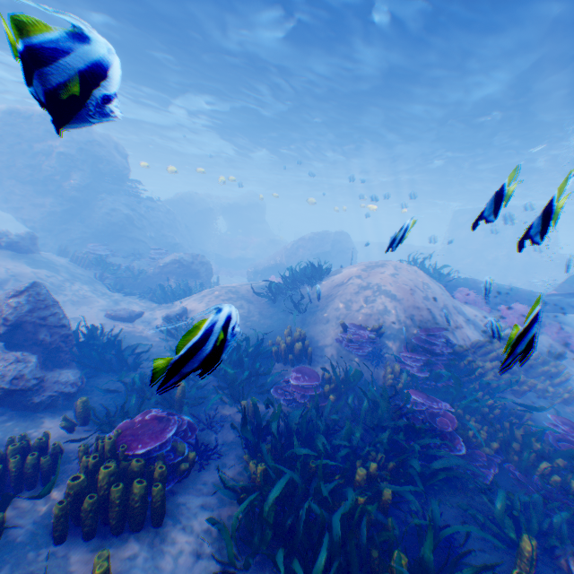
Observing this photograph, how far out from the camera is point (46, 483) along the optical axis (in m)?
4.09

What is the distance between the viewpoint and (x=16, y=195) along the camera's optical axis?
1727cm

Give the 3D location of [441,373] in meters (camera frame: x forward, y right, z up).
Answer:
(7.68, 4.14, -2.32)

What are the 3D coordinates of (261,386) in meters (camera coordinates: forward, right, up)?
(7.21, -0.64, -2.49)

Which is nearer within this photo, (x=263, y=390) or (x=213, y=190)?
(x=263, y=390)

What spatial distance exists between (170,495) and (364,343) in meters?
5.78

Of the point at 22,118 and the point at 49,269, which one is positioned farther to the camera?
the point at 22,118

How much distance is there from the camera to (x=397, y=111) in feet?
57.0

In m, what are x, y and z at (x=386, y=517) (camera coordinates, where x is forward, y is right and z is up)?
(3.93, 1.36, -3.16)

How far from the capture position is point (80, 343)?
755 centimetres

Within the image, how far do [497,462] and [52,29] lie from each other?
8.58m

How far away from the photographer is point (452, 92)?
14.8m

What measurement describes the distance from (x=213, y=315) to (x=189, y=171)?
46.6 m

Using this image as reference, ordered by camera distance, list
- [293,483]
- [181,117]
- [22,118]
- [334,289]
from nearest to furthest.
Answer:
1. [293,483]
2. [334,289]
3. [22,118]
4. [181,117]

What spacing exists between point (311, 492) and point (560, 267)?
1283 inches

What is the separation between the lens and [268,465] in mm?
4496

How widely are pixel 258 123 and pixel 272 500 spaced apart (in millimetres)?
23649

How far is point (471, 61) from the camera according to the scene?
12.4 metres

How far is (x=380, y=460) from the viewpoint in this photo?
4.95m

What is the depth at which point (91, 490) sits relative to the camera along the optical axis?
145 inches

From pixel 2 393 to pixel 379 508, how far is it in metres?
6.54

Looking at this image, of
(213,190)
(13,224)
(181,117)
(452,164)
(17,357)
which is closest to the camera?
(17,357)

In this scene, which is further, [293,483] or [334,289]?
[334,289]
